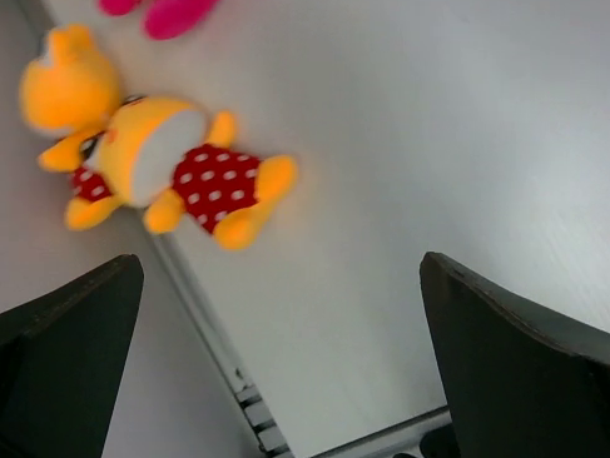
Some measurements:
Tell me which of the spot at pixel (606,192) and the spot at pixel (276,265) is more distant from the lens.
The spot at pixel (276,265)

From the camera, how far is the spot at pixel (173,104)?
44.5 centimeters

Check whether the spot at pixel (402,378) lies at a greater depth than the spot at pixel (112,373).
Yes

Guess how far the spot at pixel (342,287) is from the lens.
46.3 centimeters

